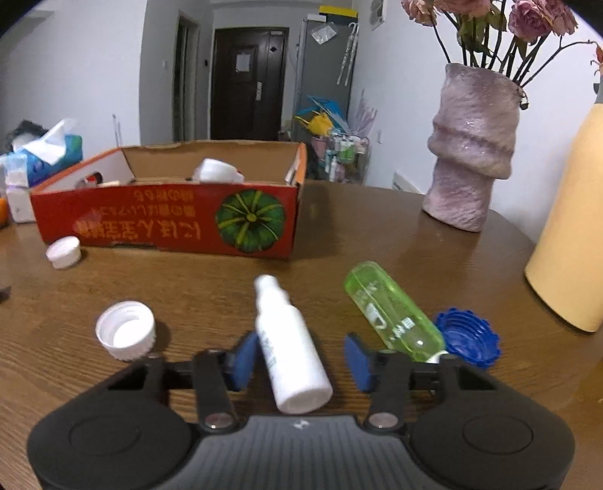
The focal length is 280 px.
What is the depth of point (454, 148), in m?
0.313
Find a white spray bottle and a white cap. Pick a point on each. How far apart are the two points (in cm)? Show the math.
White spray bottle: pixel (288, 347), depth ≈ 12.5 cm
White cap: pixel (126, 334), depth ≈ 15.3 cm
Offset across the image ≈ 10.8 cm
Depth offset = 15.3 − 12.5 = 2.8 cm
Total distance = √(offset across the image² + depth offset²) = √(10.8² + 2.8²) = 11.2 cm
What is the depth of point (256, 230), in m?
0.237
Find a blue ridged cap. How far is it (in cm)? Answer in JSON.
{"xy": [471, 337], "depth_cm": 17.4}
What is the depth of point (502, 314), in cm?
21.6
